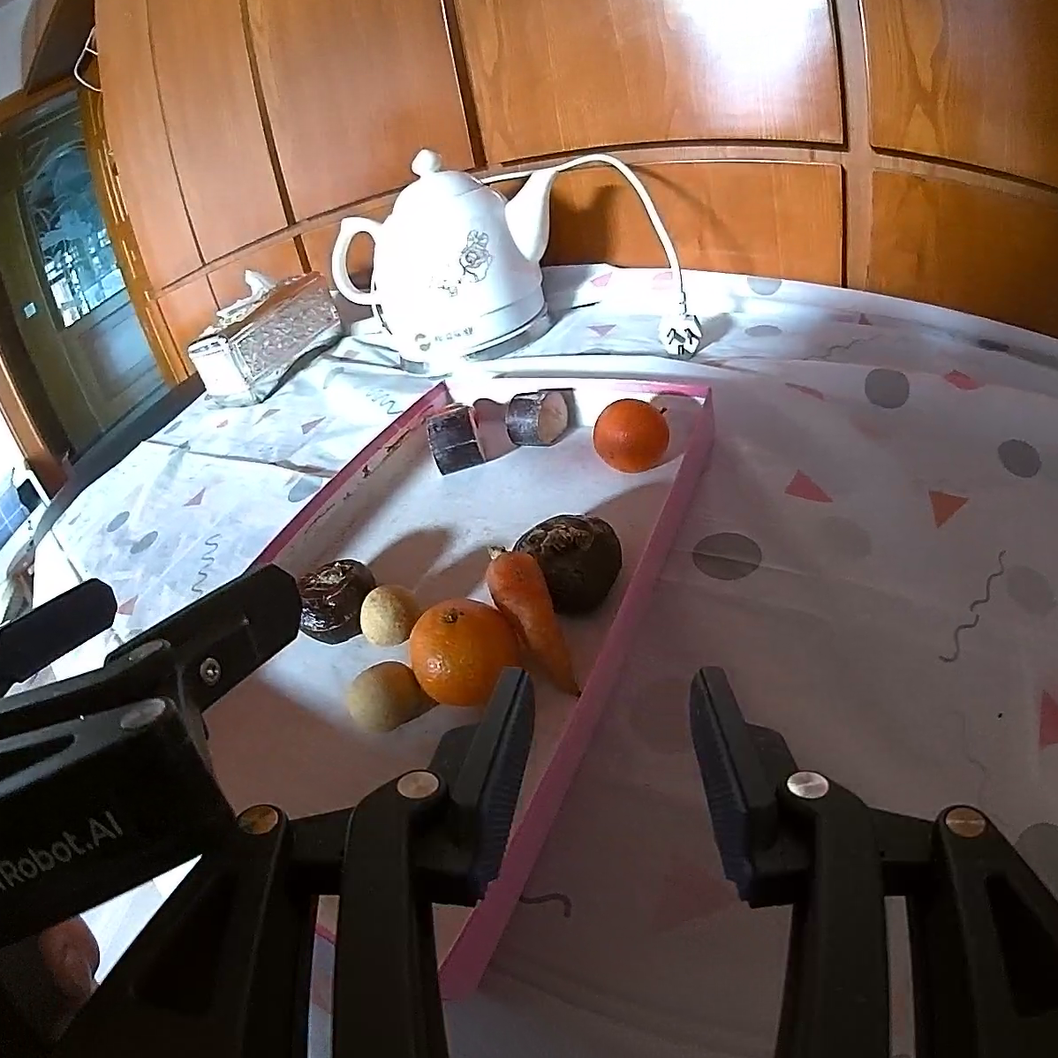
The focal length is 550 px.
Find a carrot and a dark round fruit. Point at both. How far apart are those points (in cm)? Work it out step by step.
Carrot: at (517, 587), depth ≈ 18.9 cm
Dark round fruit: at (576, 551), depth ≈ 20.9 cm
Difference in the image plane ≈ 2.3 cm
Depth difference = 20.9 − 18.9 = 2.0 cm
Total distance = √(difference in the image plane² + depth difference²) = √(2.3² + 2.0²) = 3.0 cm
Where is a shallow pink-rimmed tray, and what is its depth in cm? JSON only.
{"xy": [286, 743], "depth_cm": 18.2}
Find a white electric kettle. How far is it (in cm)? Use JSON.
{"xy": [457, 275], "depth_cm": 38.5}
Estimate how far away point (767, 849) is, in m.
0.068
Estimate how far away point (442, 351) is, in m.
0.428
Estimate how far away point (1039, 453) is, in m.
0.260
